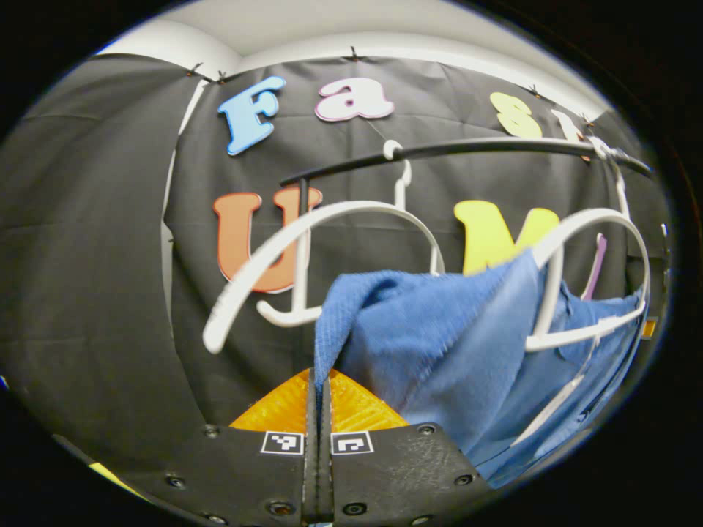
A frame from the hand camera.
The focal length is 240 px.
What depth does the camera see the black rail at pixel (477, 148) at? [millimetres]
176

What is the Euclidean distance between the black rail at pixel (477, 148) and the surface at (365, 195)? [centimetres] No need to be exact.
37

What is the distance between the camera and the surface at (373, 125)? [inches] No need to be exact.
21

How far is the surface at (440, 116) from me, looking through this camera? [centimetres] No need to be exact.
50

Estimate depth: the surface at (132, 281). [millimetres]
397

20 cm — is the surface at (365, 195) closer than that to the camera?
No

